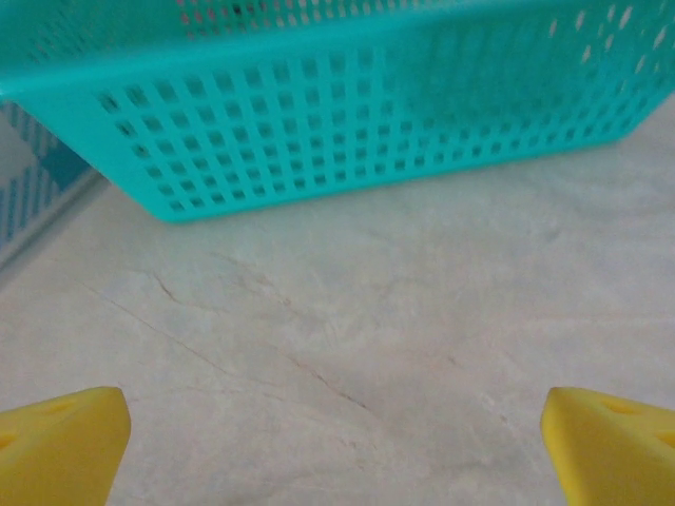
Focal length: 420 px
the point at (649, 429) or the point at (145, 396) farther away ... The point at (145, 396).
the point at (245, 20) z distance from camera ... 334 mm.
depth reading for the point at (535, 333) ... 173 mm.
